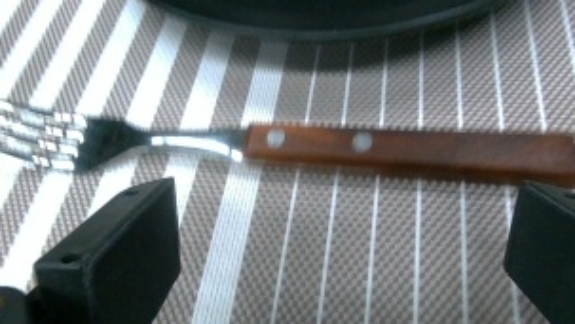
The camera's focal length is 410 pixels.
- In this picture, how far from the camera is the spot at pixel x=310, y=29?
1) 7.8cm
2) 2.9cm
3) 4.8cm
4) 12.9cm
- 4)
- camera to the spot at pixel x=530, y=6 distance pls
1) 15.4cm
2) 64.6cm
3) 24.8cm
4) 40.0cm
- 1)
- Tell me the distance from the viewpoint to the spot at pixel x=192, y=148.
1) 14.5cm
2) 29.3cm
- 1)
